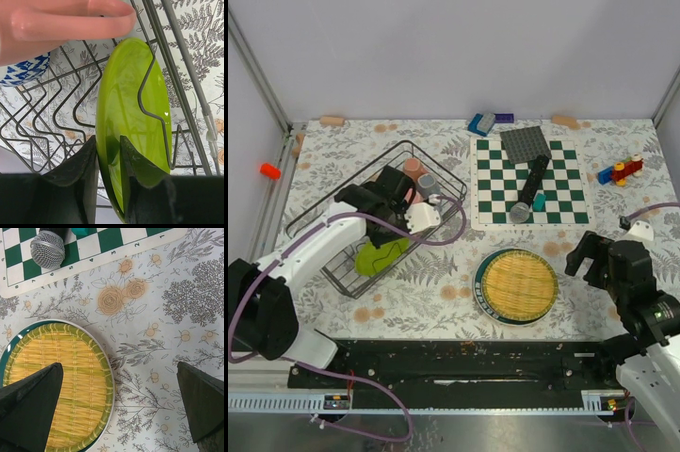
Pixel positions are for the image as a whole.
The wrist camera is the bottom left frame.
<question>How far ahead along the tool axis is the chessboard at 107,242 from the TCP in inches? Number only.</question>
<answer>9.3</answer>
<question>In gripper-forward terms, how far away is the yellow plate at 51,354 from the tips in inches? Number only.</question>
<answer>3.7</answer>
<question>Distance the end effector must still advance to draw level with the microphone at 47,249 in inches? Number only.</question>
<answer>8.2</answer>
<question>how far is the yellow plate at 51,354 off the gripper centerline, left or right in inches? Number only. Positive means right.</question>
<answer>-3.9</answer>
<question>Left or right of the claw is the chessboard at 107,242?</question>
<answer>left</answer>
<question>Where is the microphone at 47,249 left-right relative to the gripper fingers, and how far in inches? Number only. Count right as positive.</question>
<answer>-4.1</answer>
